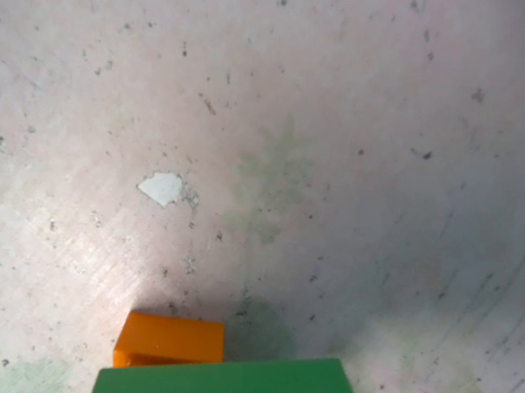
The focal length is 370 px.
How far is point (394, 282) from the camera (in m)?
0.12
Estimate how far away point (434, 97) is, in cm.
10.0
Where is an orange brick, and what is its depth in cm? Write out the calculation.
Pixel: (159, 340)
Endpoints: (118, 340), (223, 340)
Apparent size = 223 - 118 = 105 px
Actual size ≈ 3.3 cm
Distance = focal length × actual size / apparent size = 370 × 3.3 / 105 = 11.6 cm
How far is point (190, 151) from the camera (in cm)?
10.7
